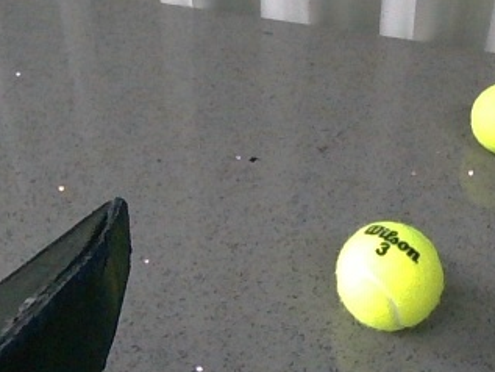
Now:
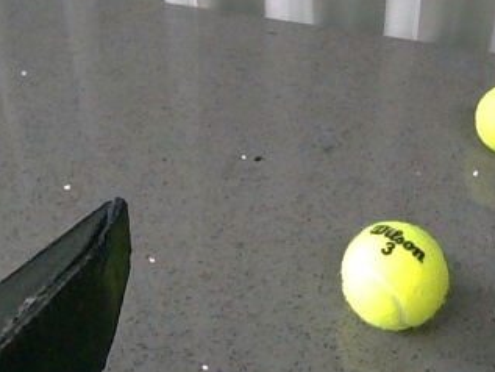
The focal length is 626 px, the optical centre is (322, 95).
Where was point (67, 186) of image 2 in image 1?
[61, 188]
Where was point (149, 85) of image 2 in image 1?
[143, 85]
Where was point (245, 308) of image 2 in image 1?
[240, 309]
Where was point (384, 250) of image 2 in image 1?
[379, 251]
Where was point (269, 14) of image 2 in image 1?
[264, 14]
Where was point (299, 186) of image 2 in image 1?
[294, 187]
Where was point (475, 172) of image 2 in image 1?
[470, 172]
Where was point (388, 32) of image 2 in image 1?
[383, 31]
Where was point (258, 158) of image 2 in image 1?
[253, 159]
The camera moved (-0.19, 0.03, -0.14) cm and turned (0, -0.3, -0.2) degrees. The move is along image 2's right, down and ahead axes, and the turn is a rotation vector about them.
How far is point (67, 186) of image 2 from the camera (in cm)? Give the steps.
Same point in image 1: (61, 188)
Lens distortion: small
Corrected for the turn = (61, 188) rotated by (0, 0.3, 0.2) degrees = (65, 187)
Shift in x = 65 − 67 = -2 px, too small to triangulate
Estimated depth ≈ 50.7 cm
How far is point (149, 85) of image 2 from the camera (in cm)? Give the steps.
Same point in image 1: (143, 85)
Lens distortion: small
Corrected for the turn = (143, 85) rotated by (0, 0.3, 0.2) degrees = (147, 84)
Shift in x = 147 − 149 = -2 px, too small to triangulate
Estimated depth ≈ 65.1 cm
